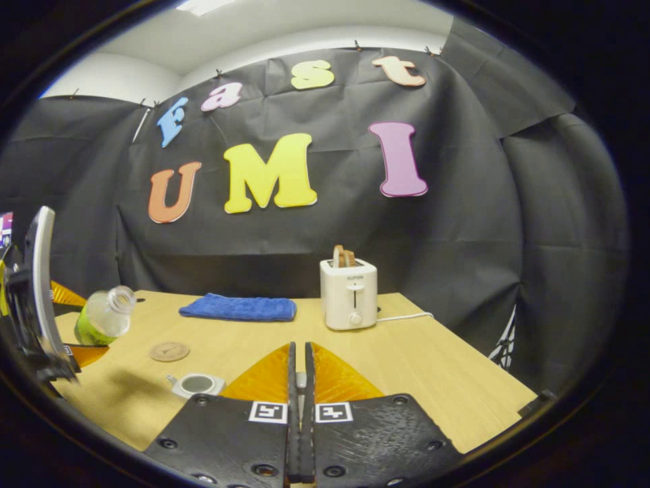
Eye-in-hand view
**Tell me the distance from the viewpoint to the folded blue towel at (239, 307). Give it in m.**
0.577 m.

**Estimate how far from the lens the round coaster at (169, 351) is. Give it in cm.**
30.3 cm.

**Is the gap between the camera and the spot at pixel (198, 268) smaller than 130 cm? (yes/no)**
Yes.

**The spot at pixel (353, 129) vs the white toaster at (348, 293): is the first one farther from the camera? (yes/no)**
Yes.

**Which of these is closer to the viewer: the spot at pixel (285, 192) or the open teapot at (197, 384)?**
The open teapot at (197, 384).

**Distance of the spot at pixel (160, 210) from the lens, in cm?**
76.7 cm.

